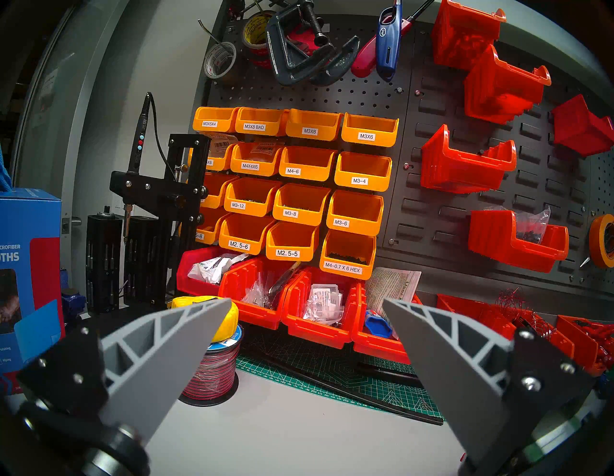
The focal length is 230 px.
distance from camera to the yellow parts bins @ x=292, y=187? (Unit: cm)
Its depth is about 45.0 centimeters.
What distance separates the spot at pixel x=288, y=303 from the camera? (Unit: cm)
Estimated at 32.4 centimeters.
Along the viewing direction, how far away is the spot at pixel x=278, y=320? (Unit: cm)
Around 32.4 centimeters.
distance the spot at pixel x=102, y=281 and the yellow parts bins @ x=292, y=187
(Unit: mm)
They're about 405 millimeters apart.
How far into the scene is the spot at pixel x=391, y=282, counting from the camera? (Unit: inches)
Approximately 14.8 inches.
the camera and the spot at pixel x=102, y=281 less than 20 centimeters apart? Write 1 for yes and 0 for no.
0
